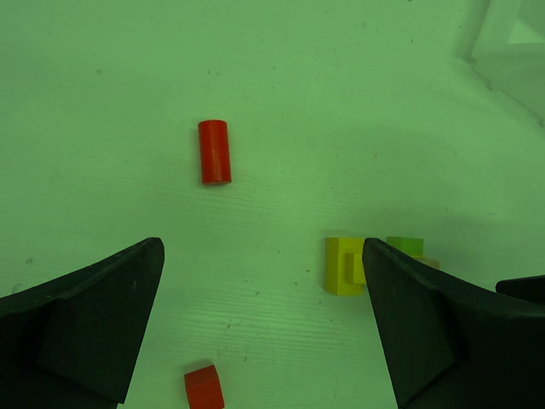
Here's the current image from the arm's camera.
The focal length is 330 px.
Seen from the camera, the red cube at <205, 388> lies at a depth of 9.7 inches.
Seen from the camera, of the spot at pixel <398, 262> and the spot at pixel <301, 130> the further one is the spot at pixel <301, 130>.
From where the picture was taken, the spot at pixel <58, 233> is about 9.6 inches away.
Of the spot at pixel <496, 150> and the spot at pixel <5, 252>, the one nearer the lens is the spot at pixel <5, 252>.
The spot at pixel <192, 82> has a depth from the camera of 11.1 inches.
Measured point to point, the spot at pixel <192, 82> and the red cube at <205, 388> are 9.7 inches apart.
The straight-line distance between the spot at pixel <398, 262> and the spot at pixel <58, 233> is 9.6 inches.
